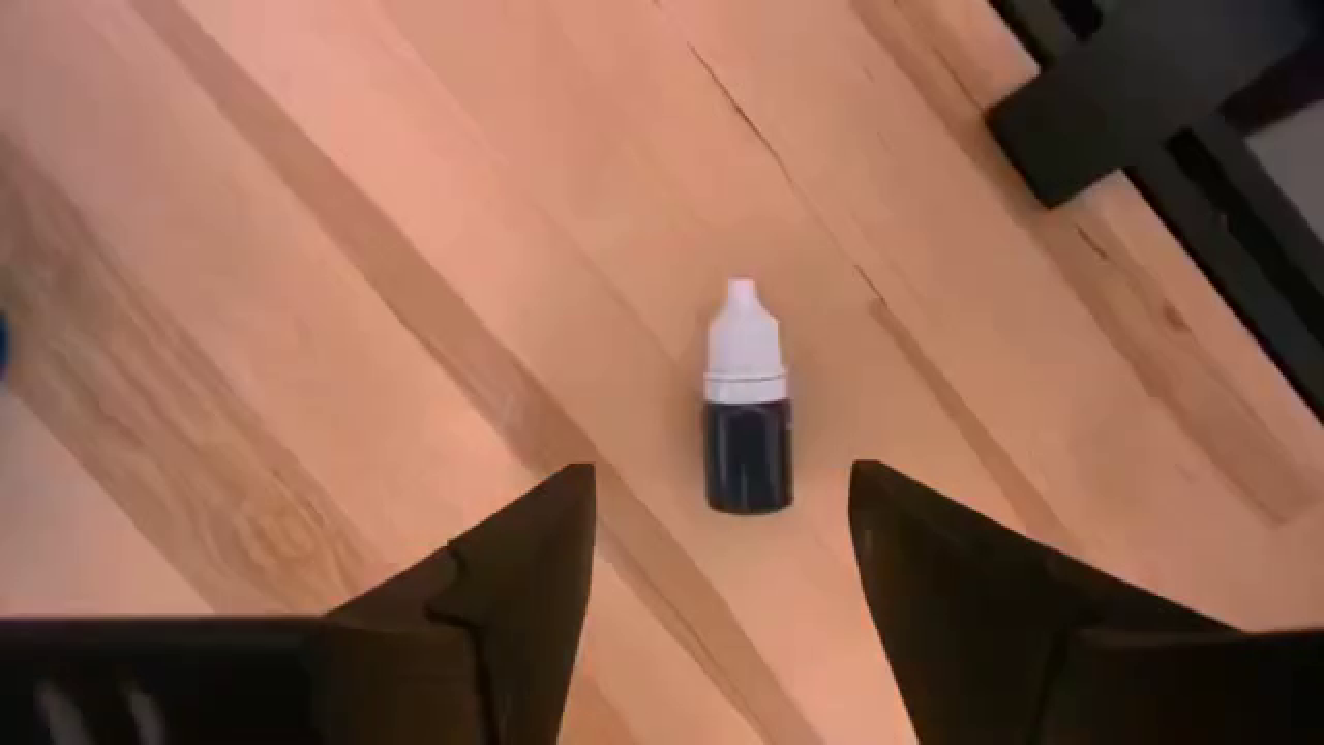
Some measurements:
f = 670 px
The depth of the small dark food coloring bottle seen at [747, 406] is 0.137 m.
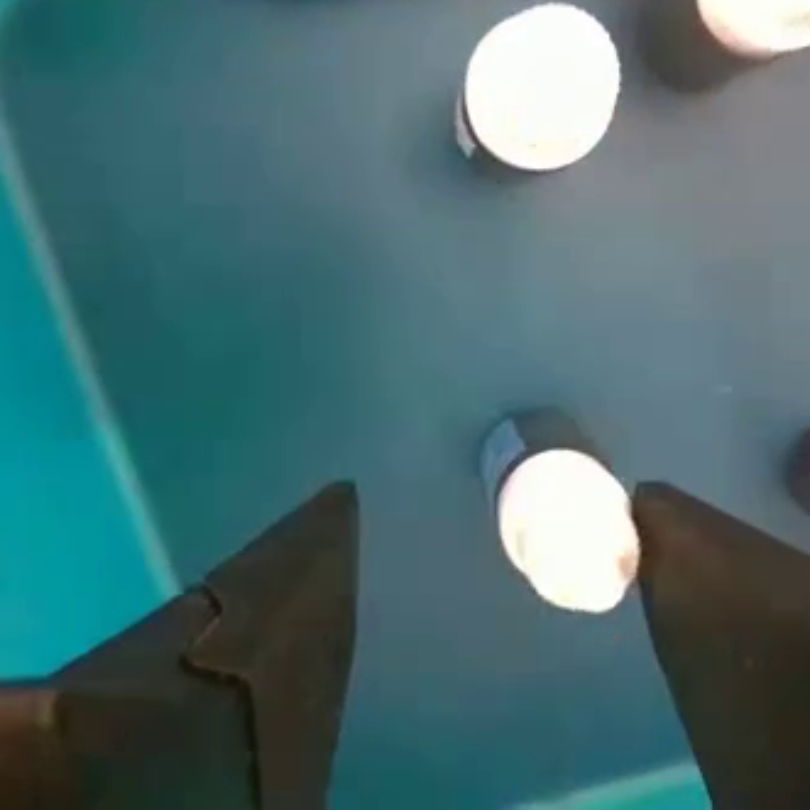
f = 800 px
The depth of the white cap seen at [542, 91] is 0.088 m.
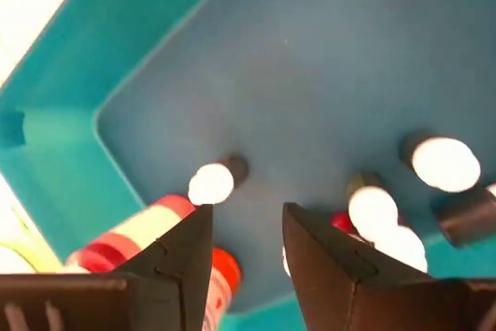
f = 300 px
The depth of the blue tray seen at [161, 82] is 0.176 m.
